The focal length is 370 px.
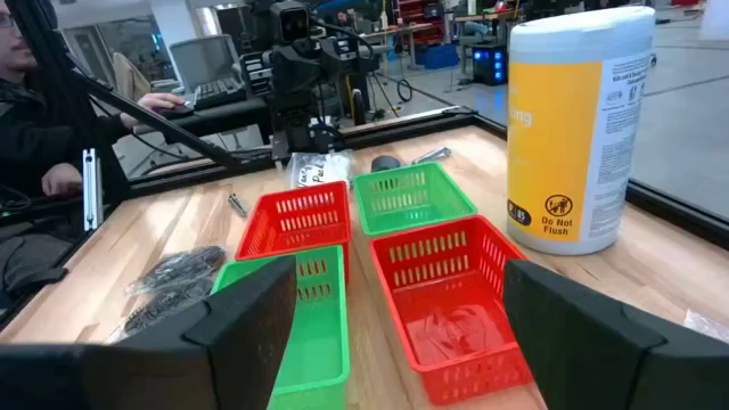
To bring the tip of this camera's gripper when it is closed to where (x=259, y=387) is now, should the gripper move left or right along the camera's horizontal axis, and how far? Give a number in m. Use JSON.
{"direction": "left", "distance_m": 0.034}

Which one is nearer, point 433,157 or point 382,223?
point 382,223

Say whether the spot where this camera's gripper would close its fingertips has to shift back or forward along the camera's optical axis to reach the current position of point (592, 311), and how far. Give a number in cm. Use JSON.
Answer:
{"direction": "back", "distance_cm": 3.8}

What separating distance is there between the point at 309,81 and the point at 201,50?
10.493 feet

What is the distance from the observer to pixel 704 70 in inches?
150.55

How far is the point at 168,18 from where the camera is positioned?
3.786m

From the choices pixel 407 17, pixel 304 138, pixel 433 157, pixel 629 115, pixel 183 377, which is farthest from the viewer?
pixel 407 17

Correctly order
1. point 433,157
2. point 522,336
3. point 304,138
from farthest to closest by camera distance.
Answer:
point 304,138 → point 433,157 → point 522,336

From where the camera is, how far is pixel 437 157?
2.128 feet

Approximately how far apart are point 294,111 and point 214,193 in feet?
0.697

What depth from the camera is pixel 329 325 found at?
0.333m

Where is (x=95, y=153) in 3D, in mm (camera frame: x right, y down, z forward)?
(-484, -95, 658)

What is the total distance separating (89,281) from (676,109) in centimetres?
393.4

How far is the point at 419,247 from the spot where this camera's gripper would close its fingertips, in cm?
24.8

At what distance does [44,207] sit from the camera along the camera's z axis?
693 millimetres

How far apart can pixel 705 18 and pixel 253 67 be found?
595.0cm

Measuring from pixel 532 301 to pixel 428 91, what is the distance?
15.446ft

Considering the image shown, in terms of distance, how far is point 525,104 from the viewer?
326 millimetres

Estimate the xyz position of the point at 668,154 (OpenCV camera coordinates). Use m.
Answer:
(1.944, -0.332, 2.342)

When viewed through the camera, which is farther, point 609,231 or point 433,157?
point 433,157

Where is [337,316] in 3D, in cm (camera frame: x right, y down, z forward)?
(-2.5, 10.2, 34.2)

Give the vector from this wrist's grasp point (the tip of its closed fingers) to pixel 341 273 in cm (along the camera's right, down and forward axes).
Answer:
(-3.0, 3.8, 19.8)

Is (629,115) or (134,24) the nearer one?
(629,115)

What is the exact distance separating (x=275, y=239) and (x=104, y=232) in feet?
1.081

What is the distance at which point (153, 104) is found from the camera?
1.005 meters

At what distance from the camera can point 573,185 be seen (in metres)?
0.333

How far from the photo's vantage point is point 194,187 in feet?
2.348
